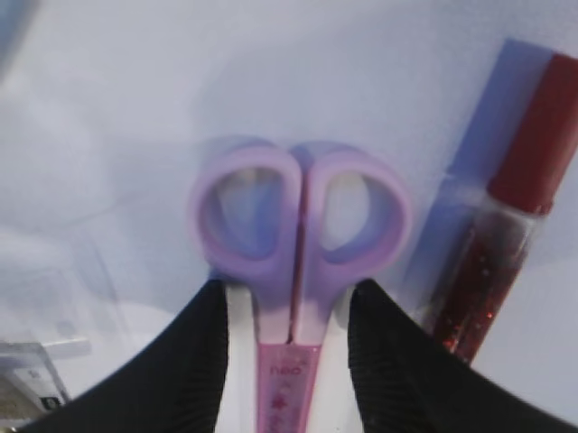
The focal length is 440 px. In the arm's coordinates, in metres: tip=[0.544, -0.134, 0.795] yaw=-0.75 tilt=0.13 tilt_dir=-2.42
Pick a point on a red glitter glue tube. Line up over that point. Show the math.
Red glitter glue tube: at (506, 244)
Going straight down, the gripper lands at: (286, 292)
Error right in the picture ≈ 0.050 m
Error up in the picture ≈ 0.024 m
Picture right, in the arm's axes = (cos(yaw), sin(yaw)) = (cos(-0.75), sin(-0.75)) = (0.732, -0.682)
Picture up, in the arm's axes = (-sin(yaw), cos(yaw)) = (0.682, 0.732)
Move = error right * picture right + error up * picture up = 0.050 * (0.732, -0.682) + 0.024 * (0.682, 0.732) = (0.053, -0.017) m
New position = tip + move = (0.544, -0.134) + (0.053, -0.017) = (0.597, -0.151) m
Distance to move = sqrt(0.053^2 + (-0.017)^2) = 0.056 m
Lined up before the move (within 0.02 m)? 0.056 >= 0.02, so no
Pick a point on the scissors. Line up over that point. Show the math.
Scissors: at (293, 226)
Going straight down, the gripper lands at: (286, 292)
Error right in the picture ≈ 0.002 m
Error up in the picture ≈ 0.025 m
Picture right, in the arm's axes = (cos(yaw), sin(yaw)) = (cos(-0.75), sin(-0.75)) = (0.732, -0.682)
Picture up, in the arm's axes = (-sin(yaw), cos(yaw)) = (0.682, 0.732)
Move = error right * picture right + error up * picture up = 0.002 * (0.732, -0.682) + 0.025 * (0.682, 0.732) = (0.019, 0.017) m
New position = tip + move = (0.544, -0.134) + (0.019, 0.017) = (0.563, -0.117) m
Distance to move = sqrt(0.019^2 + 0.017^2) = 0.025 m
Lined up before the move (within 0.02 m)? 0.025 >= 0.02, so no
